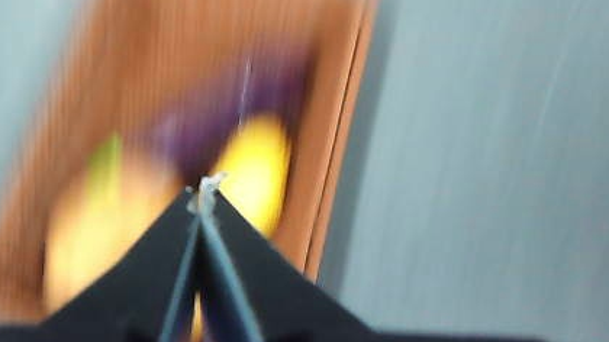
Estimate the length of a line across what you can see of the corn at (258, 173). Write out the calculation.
Actual size ≈ 4.7 cm
Endpoints: (213, 166), (286, 178)
Size in the image = √((286 − 213)² + (178 − 166)²) = 74 px
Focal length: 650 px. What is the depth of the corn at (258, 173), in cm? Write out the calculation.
Distance = focal length × actual size ÷ size in the image = 650 × 4.7 ÷ 74 = 41.3 cm
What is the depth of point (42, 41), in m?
0.515
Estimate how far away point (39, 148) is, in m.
0.418
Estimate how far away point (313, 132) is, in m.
0.428
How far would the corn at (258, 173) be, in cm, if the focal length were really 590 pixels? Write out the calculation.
Distance = focal length × actual size ÷ size in the image = 590 × 4.7 ÷ 74 = 37.5 cm
